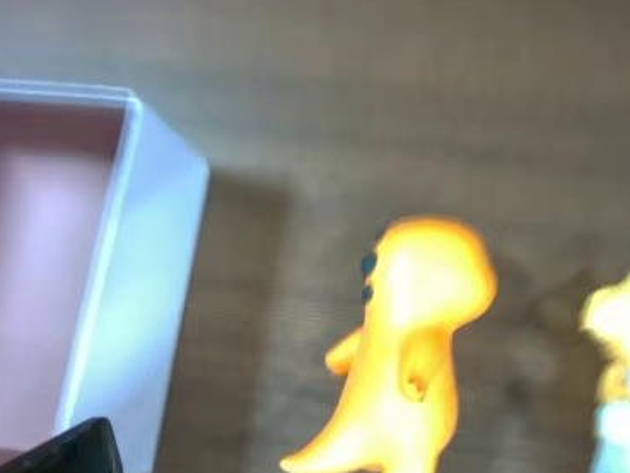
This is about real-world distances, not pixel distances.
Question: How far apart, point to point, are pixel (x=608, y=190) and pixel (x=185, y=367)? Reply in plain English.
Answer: Close to 283mm.

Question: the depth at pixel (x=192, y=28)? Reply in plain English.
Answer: Close to 414mm.

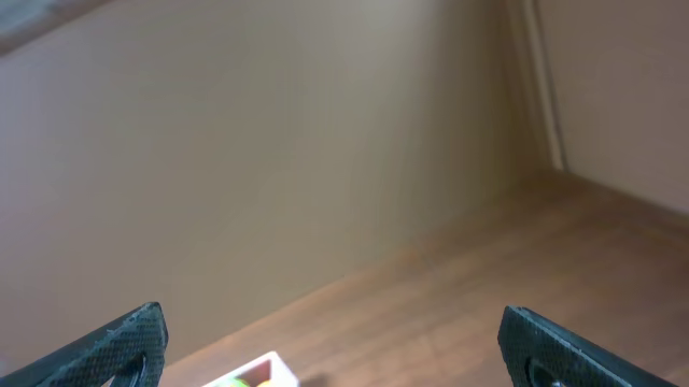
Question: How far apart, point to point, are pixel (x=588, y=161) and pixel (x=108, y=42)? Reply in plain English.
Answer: Close to 1010mm.

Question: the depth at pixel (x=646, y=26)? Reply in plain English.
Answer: Close to 527mm.

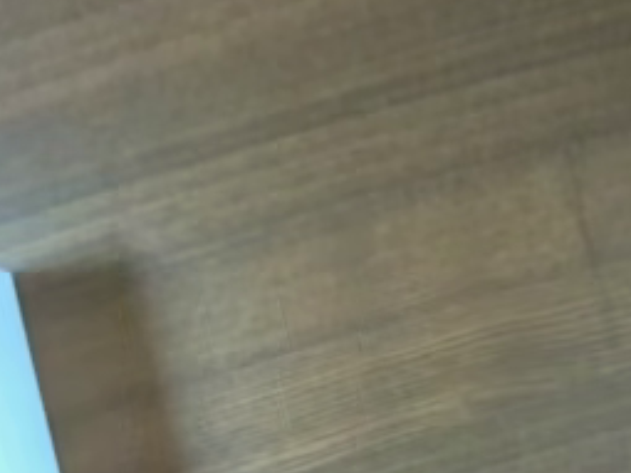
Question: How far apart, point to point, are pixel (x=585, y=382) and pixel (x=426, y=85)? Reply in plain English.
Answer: Close to 159mm.

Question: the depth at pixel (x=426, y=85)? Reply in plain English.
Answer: Close to 387mm.

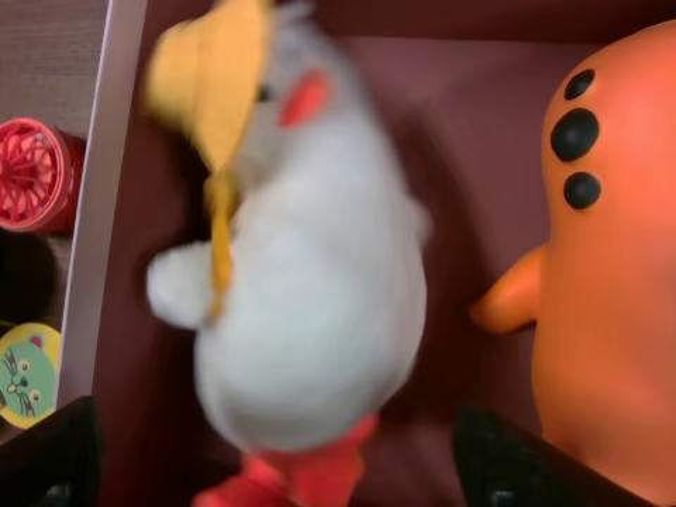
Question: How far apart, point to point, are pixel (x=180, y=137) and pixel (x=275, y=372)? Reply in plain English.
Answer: Close to 76mm.

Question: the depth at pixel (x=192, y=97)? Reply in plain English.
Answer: Close to 118mm.

